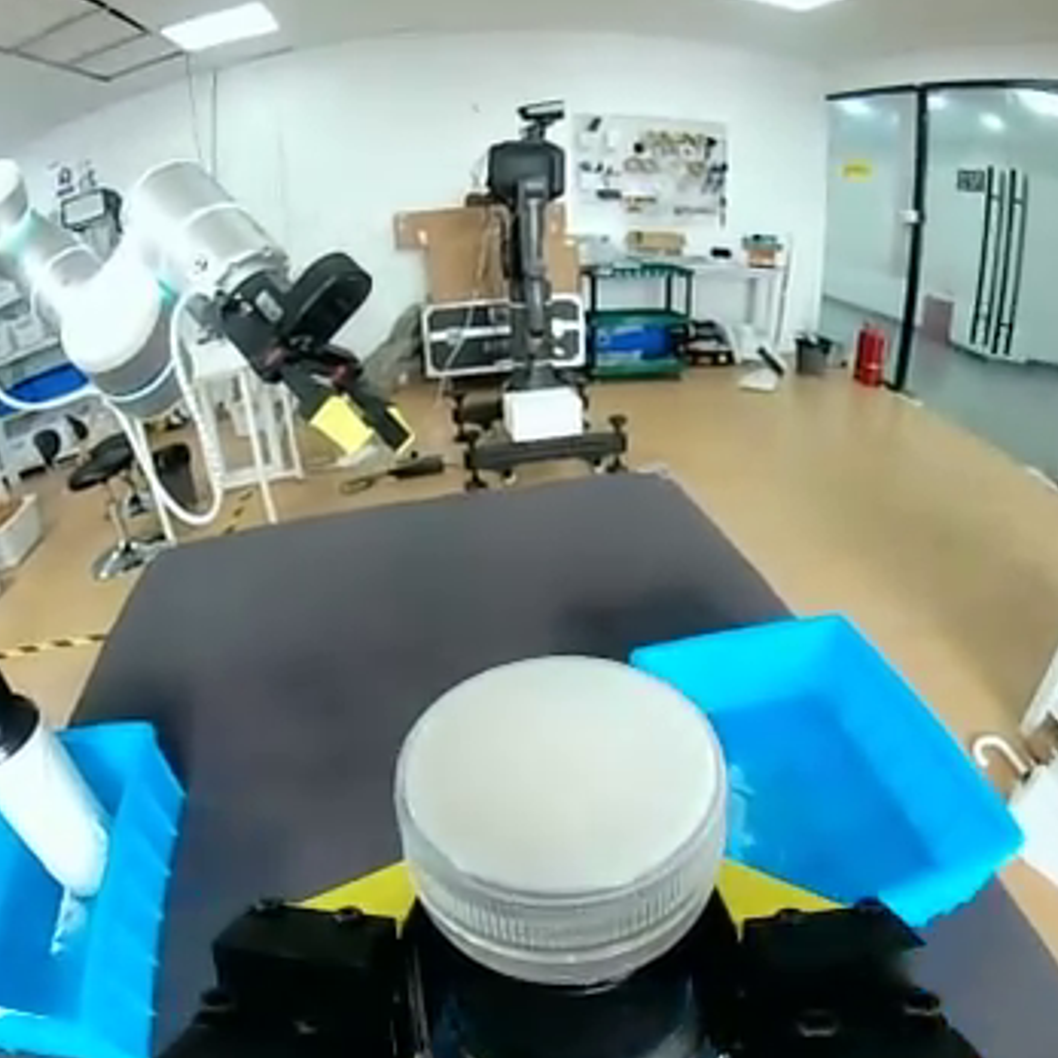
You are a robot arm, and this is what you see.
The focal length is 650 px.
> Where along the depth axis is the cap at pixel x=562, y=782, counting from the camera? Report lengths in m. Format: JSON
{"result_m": 0.07}
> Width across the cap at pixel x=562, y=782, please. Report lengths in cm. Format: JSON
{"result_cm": 4}
